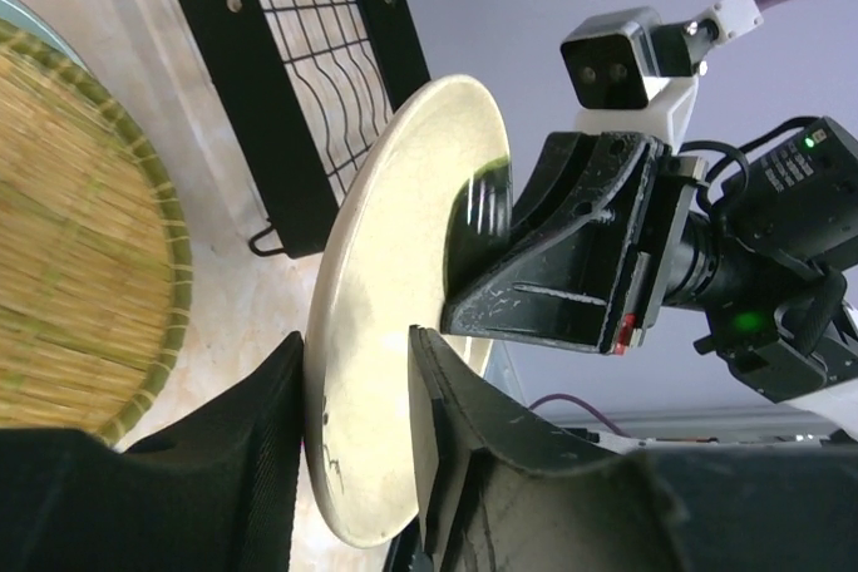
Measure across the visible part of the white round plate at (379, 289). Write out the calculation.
True size ≈ 13.7 cm
Edge pixels: (331, 530), (449, 77)
Size in pixels = √((449 − 331)² + (530 − 77)²) = 468 px
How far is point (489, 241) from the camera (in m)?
0.229
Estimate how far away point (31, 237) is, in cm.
21.7
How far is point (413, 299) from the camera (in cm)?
20.6
